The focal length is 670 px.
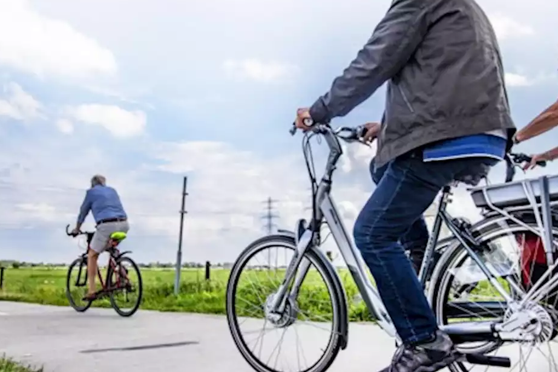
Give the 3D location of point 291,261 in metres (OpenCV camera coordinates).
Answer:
(0.04, 0.26, 2.35)

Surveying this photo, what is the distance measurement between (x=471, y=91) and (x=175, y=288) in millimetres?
5245

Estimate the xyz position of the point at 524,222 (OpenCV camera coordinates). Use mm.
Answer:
(655, 99, 1798)

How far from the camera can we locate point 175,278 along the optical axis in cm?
672

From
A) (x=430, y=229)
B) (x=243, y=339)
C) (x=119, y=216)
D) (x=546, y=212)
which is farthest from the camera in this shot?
(x=119, y=216)

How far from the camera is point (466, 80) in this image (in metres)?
1.76

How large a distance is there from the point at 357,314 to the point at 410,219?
2.44 meters

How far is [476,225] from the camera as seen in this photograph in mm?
1882

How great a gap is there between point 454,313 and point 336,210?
0.54 meters

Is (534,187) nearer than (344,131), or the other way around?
(534,187)

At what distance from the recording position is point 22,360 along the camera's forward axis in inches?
108

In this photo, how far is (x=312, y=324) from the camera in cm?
226

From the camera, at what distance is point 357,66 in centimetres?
187

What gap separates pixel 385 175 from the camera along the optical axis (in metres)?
1.87

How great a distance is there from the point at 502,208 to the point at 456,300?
1.00 feet

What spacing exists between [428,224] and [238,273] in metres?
0.76

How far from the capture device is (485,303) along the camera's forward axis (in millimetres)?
1872

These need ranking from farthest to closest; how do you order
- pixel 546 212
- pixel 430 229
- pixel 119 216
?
pixel 119 216 > pixel 430 229 > pixel 546 212

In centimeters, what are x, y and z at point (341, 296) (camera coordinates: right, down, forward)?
(20, 36, 220)

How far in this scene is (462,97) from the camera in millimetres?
1746

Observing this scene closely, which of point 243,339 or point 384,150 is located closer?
point 384,150

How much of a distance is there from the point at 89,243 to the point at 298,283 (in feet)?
13.2

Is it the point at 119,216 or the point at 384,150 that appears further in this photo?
the point at 119,216
